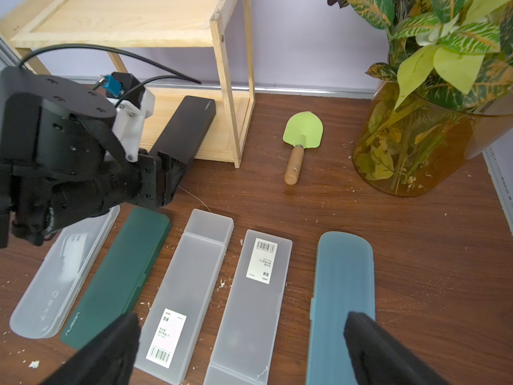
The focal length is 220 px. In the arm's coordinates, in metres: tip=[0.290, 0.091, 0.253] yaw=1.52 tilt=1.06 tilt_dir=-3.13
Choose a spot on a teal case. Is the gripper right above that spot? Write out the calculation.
Teal case: pixel (343, 279)
Going straight down, the gripper lands at: (254, 348)
Error right in the image ~ 0.124 m
Error up in the image ~ 0.075 m
Image right, in the arm's axes = (cos(yaw), sin(yaw)) = (cos(1.52), sin(1.52)) = (0.051, 0.999)
Image up, in the arm's axes = (-sin(yaw), cos(yaw)) = (-0.999, 0.051)
Move = error right * image right + error up * image up = 0.124 * (0.051, 0.999) + 0.075 * (-0.999, 0.051) = (-0.069, 0.128) m
Target = tip + move = (0.290, 0.091) + (-0.069, 0.128) = (0.221, 0.219) m
Length of the move = sqrt((-0.069)**2 + 0.128**2) = 0.145 m
Lined up (within 0.02 m)? 0.145 >= 0.02, so no
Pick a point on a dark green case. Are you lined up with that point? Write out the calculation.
Dark green case: pixel (111, 294)
Going straight down, the gripper lands at: (254, 348)
Error right in the image ~ -0.209 m
Error up in the image ~ 0.062 m
Image right, in the arm's axes = (cos(yaw), sin(yaw)) = (cos(1.52), sin(1.52)) = (0.051, 0.999)
Image up, in the arm's axes = (-sin(yaw), cos(yaw)) = (-0.999, 0.051)
Move = error right * image right + error up * image up = -0.209 * (0.051, 0.999) + 0.062 * (-0.999, 0.051) = (-0.073, -0.206) m
Target = tip + move = (0.290, 0.091) + (-0.073, -0.206) = (0.217, -0.115) m
Length of the move = sqrt((-0.073)**2 + (-0.206)**2) = 0.219 m
Lined up (within 0.02 m)? 0.219 >= 0.02, so no
